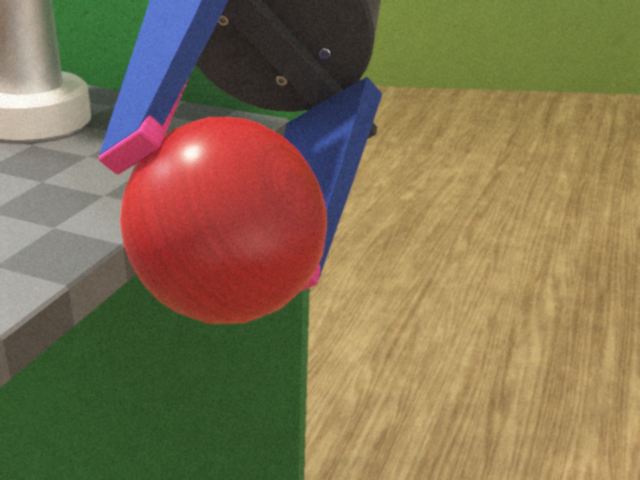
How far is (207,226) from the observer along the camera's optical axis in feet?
0.645

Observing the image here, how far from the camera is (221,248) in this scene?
0.198 m

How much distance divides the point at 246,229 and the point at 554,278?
192.0cm

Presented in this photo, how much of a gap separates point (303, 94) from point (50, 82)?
400mm

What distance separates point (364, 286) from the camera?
1944 millimetres

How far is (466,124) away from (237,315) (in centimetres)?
290.6

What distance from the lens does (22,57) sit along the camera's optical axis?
2.012 ft

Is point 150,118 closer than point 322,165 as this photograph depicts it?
Yes

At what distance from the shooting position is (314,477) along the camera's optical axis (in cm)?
137.5

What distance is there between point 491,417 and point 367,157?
4.394 ft

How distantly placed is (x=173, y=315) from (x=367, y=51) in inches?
25.47

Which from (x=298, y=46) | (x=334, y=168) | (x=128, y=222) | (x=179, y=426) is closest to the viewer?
(x=128, y=222)

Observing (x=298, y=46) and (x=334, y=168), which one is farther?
(x=298, y=46)

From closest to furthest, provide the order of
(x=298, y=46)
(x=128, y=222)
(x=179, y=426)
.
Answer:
(x=128, y=222) < (x=298, y=46) < (x=179, y=426)

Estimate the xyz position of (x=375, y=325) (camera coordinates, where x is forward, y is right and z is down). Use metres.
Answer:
(1.795, 0.130, 0.201)

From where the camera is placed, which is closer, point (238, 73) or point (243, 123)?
point (243, 123)

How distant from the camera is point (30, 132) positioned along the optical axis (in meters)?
0.623

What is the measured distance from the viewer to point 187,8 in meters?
0.241

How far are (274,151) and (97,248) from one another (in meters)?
0.300

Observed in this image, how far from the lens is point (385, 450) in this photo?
4.722 feet

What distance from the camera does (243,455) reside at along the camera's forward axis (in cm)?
95.5

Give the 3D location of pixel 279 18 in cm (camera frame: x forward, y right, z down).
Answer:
(29.0, -1.5, -8.4)

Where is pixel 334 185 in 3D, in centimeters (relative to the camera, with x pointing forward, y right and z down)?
(26.3, 0.5, -1.9)
